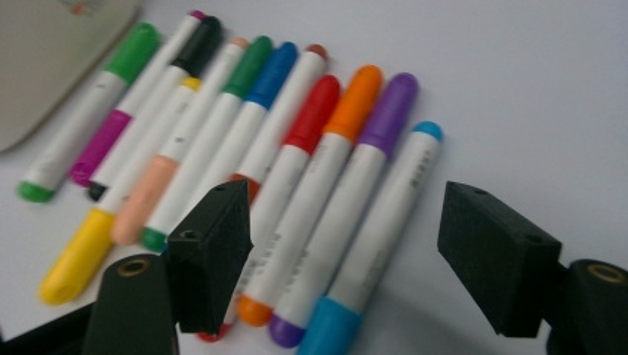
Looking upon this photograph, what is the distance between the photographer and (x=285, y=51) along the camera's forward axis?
0.184m

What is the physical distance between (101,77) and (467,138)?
0.222 meters

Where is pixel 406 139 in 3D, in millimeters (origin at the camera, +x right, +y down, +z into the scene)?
(46, -19, 160)

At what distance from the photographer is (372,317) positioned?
0.425 ft

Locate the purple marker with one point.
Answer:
(348,190)

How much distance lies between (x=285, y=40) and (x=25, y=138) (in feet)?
0.604

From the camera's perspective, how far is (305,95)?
0.172 meters

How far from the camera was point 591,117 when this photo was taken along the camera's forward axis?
0.146 metres

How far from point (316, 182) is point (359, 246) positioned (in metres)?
0.035

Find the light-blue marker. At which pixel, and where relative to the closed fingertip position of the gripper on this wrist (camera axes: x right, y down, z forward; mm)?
[379,235], offset (18, 17, 18)

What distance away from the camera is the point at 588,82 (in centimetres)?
15.3

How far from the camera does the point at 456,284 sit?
0.128 meters

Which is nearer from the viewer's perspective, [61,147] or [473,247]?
[473,247]

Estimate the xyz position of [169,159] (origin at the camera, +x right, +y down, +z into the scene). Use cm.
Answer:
(-7.5, -1.0, 16.8)

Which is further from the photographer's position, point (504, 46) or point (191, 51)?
point (191, 51)

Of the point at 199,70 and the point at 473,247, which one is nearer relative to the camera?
the point at 473,247

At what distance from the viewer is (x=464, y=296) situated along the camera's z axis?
0.413 feet

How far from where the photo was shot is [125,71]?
211mm

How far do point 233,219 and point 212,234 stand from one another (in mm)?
14
